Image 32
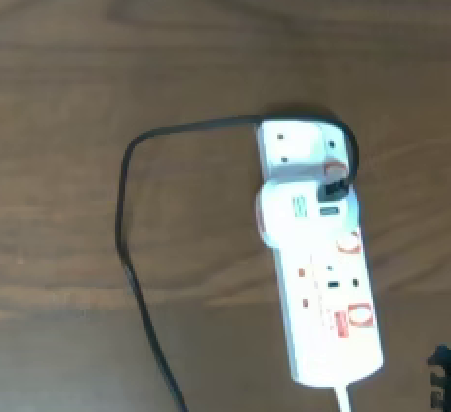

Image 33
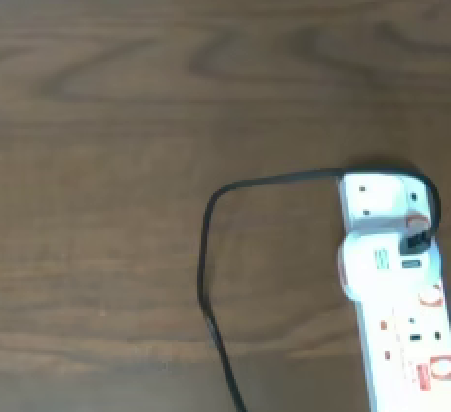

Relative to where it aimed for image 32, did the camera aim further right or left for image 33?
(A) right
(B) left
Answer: B
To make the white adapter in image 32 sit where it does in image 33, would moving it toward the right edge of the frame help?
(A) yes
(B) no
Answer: A
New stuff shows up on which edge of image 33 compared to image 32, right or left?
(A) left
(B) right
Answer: A
